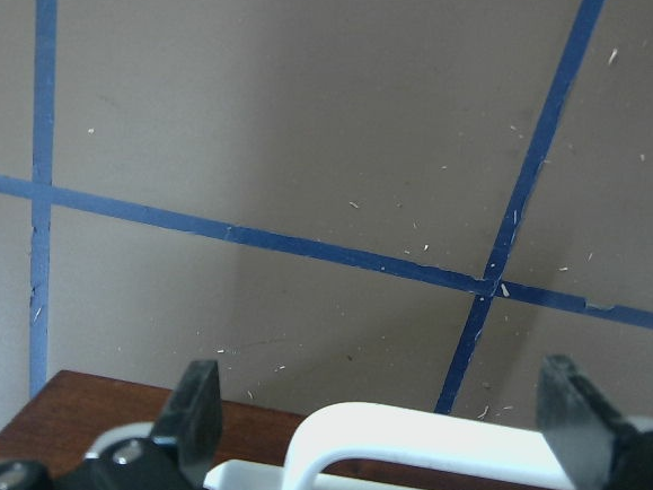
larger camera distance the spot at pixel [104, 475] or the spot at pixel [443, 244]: spot at pixel [443, 244]
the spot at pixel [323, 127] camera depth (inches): 10.1
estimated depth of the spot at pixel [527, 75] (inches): 9.5
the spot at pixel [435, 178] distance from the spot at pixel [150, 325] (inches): 7.0
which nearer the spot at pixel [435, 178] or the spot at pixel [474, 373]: spot at pixel [435, 178]
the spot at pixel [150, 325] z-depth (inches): 11.9
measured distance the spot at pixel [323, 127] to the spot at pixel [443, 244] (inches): 3.4
